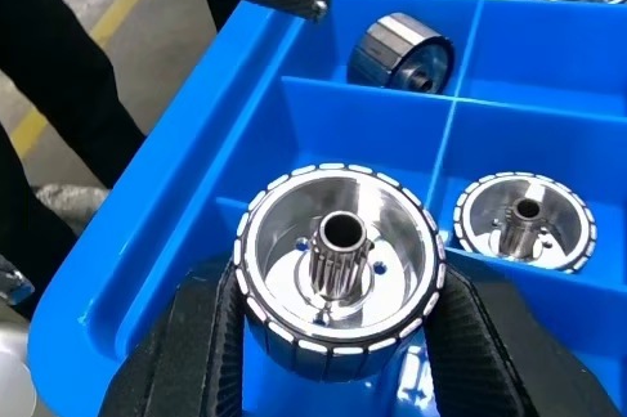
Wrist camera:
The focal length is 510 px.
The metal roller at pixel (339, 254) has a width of 3.6 centimetres.
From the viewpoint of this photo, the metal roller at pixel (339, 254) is 8.2 centimetres away.
